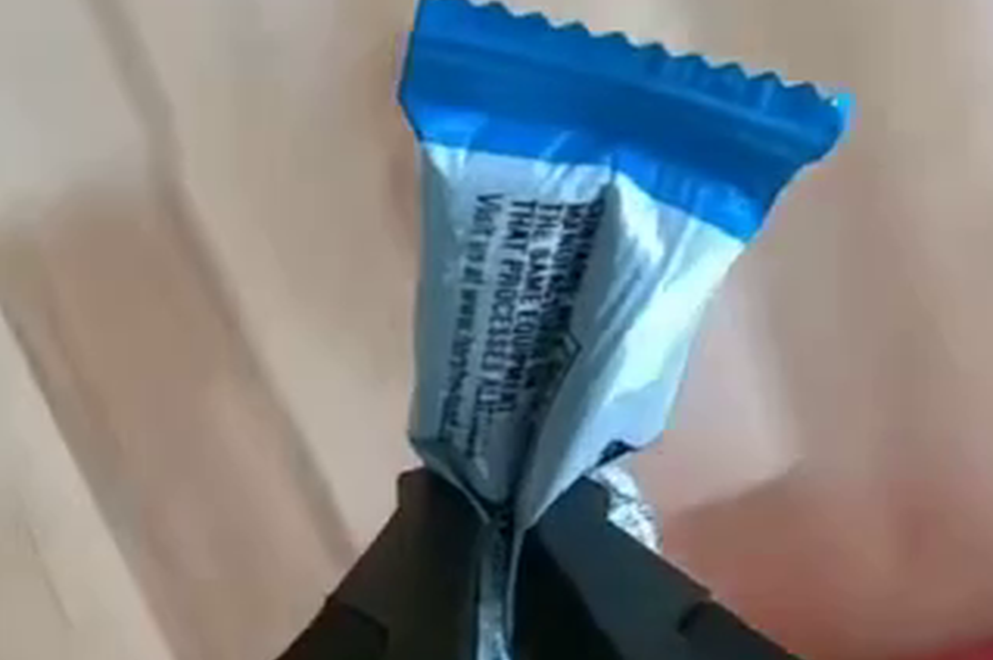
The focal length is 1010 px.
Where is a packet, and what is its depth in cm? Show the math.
Location: (614, 150)
Edges: (513, 520), (635, 47)
Size in pixels = √((635 − 513)² + (520 − 47)²) = 488 px
Real size ≈ 4.2 cm
Depth = focal length × real size / size in pixels = 1010 × 4.2 / 488 = 8.7 cm
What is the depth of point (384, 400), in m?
0.189
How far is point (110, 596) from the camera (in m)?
0.195
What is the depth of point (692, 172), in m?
0.080
